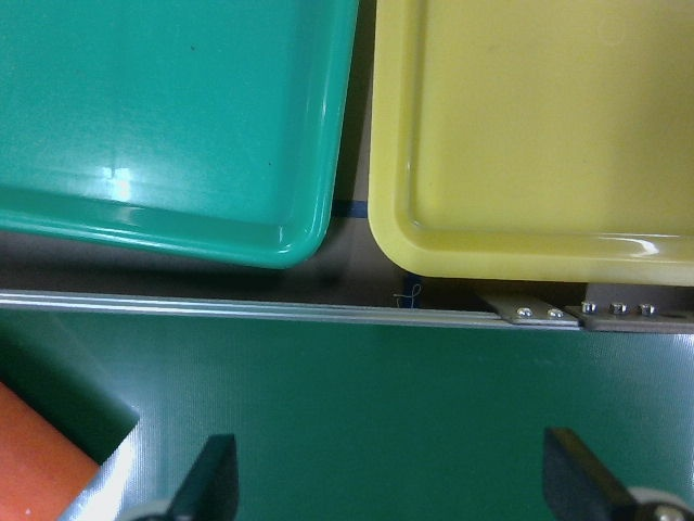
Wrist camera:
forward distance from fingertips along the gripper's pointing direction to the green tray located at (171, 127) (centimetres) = 13.5
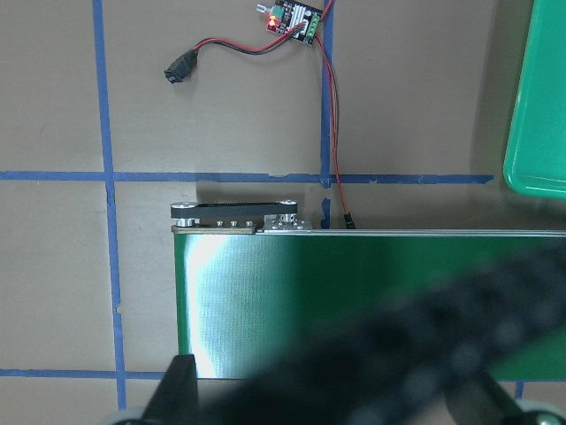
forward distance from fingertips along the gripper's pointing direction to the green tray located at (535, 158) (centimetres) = 29.9
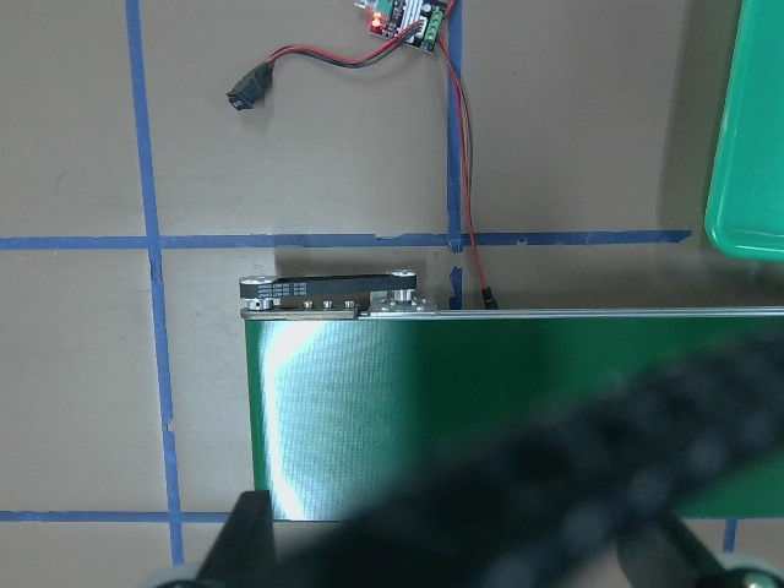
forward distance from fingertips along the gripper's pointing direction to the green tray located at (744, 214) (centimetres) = 29.3
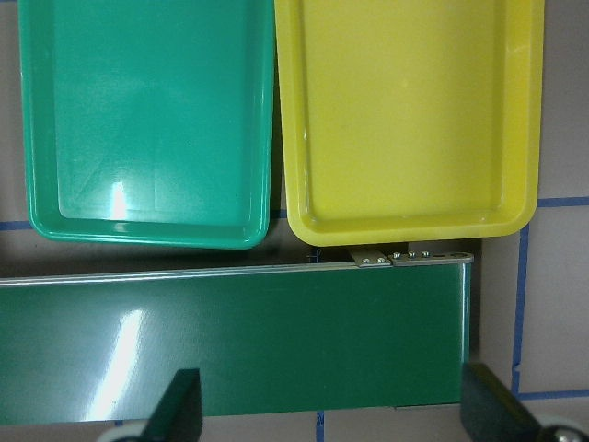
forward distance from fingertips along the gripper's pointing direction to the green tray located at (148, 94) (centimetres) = 31.0
